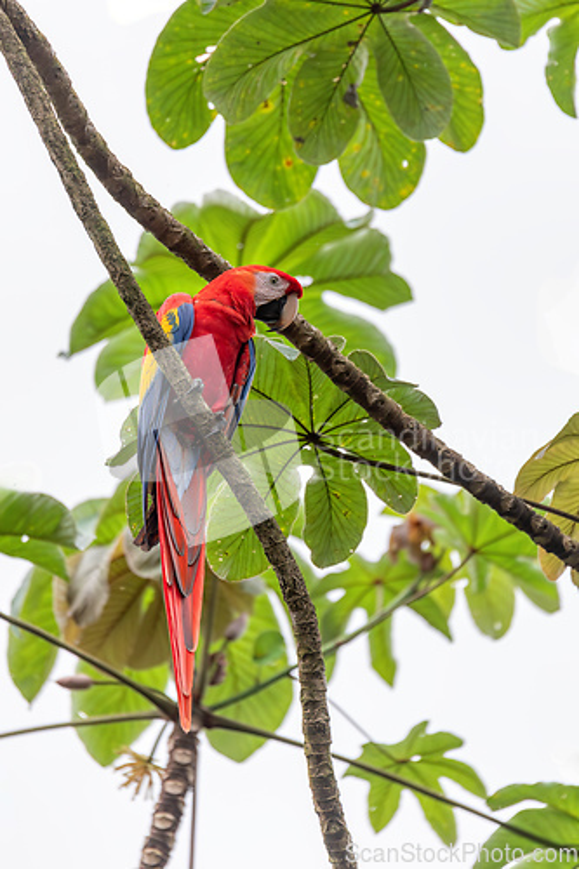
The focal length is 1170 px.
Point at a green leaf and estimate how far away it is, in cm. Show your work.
Position in the image: (268, 478)
Opposite edges: (232, 579), (286, 358)
Size in pixels = sqrt((286 - 232)^2 + (579 - 358)^2) = 228 px
Actual size: about 39.2 cm
Depth = focal length * actual size / size in pixels = 1170 * 39.2 / 228 = 201.2 cm
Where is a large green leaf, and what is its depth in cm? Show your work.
Position in the image: (329, 451)
Opposite edges: (265, 341), (364, 527)
Size in pixels = sqrt((364 - 265)^2 + (527 - 341)^2) = 211 px
Actual size: about 36.3 cm
Depth = focal length * actual size / size in pixels = 1170 * 36.3 / 211 = 201.3 cm
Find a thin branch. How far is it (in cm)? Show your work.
Position in the image: (379, 776)
Opposite edges: (206, 713), (564, 845)
Size in pixels = sqrt((564 - 206)^2 + (845 - 713)^2) = 382 px
Actual size: about 74.4 cm
Depth = focal length * actual size / size in pixels = 1170 * 74.4 / 382 = 227.9 cm
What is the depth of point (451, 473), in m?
1.874
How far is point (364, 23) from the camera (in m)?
2.165
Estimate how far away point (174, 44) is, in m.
2.317
